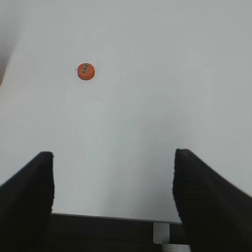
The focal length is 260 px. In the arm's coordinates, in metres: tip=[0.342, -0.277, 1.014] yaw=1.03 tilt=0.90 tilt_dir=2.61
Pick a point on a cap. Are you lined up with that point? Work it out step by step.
Cap: at (85, 71)
Spot straight below the gripper: (115, 221)
Offset right in the picture ≈ -0.047 m
Offset up in the picture ≈ 0.235 m
Picture right, in the arm's axes = (cos(yaw), sin(yaw)) = (cos(1.03), sin(1.03)) = (0.515, 0.857)
Picture up, in the arm's axes = (-sin(yaw), cos(yaw)) = (-0.857, 0.515)
Move = offset right × picture right + offset up × picture up = -0.047 × (0.515, 0.857) + 0.235 × (-0.857, 0.515) = (-0.226, 0.081) m
Target = tip + move = (0.342, -0.277) + (-0.226, 0.081) = (0.116, -0.196) m
Length of the move = √((-0.226)² + 0.081²) = 0.240 m
Lined up (within 0.02 m)? 0.240 ≥ 0.02, so no
